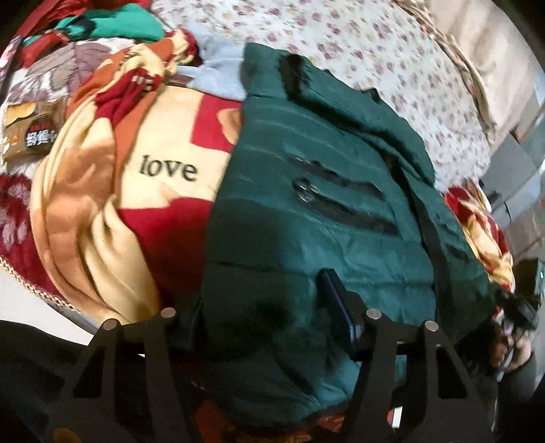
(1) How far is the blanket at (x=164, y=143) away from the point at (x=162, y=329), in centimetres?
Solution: Roughly 16.6 cm
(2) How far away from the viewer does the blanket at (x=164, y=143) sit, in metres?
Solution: Roughly 0.169 m
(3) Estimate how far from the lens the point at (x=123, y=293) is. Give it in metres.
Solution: Roughly 0.093 m
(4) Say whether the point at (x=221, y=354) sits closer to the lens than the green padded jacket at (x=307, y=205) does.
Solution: Yes
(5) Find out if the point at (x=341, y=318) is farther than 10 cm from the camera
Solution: No
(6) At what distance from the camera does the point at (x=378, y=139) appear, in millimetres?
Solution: Roughly 288 mm
